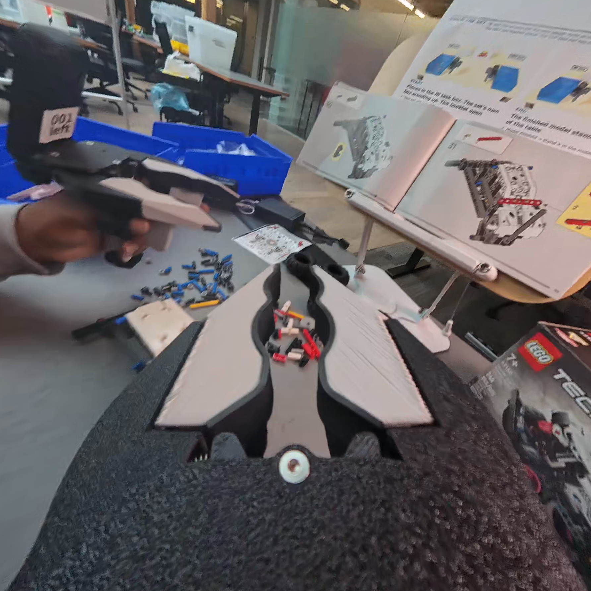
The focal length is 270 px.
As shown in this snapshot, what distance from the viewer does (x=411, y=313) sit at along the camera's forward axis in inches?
18.20

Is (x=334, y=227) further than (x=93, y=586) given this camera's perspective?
Yes

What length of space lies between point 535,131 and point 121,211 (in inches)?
16.45

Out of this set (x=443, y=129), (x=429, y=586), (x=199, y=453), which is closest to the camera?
(x=429, y=586)

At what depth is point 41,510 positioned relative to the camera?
0.190m

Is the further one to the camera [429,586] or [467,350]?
[467,350]

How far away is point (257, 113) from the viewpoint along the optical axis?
3.098m

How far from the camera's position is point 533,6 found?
0.940 feet

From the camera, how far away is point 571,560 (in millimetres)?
220

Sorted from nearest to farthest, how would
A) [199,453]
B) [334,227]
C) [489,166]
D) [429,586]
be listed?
[429,586]
[199,453]
[489,166]
[334,227]

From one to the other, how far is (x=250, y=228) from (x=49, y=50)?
39.4 cm

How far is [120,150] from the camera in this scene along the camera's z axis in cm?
27.0

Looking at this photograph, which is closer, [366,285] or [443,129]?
[443,129]

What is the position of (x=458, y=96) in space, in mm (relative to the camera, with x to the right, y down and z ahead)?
(195, -239, 317)

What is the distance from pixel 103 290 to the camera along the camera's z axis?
1.154 feet

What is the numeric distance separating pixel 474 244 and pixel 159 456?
34.7 centimetres

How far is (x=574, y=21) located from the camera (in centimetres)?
26.8

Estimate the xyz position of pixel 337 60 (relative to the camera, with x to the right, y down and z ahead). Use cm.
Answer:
(67.9, -377.1, 425.5)

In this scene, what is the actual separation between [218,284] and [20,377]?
0.232 m

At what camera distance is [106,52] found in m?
2.882

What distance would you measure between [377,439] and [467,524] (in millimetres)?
19

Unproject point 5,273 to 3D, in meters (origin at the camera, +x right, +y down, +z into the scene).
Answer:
(-0.292, -0.023, 0.273)

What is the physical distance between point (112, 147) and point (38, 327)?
0.207m
